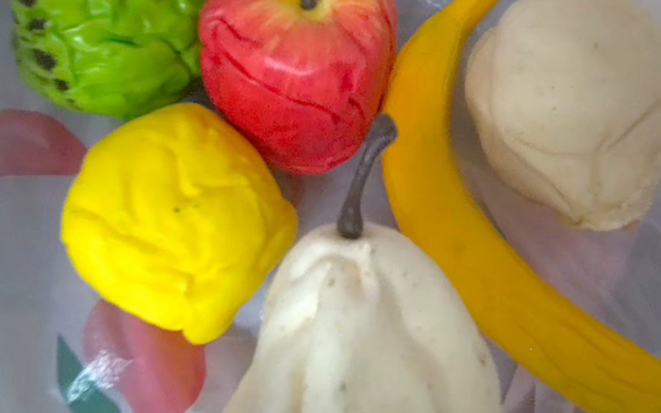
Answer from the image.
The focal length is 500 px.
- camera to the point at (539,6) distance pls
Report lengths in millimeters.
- 162 mm
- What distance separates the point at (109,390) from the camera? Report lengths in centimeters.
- 18.1 cm
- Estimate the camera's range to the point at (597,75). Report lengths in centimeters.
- 15.0 cm
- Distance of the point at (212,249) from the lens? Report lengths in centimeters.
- 14.9 cm
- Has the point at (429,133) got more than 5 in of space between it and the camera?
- Yes
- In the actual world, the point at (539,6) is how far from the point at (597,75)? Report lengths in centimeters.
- 3.0 cm
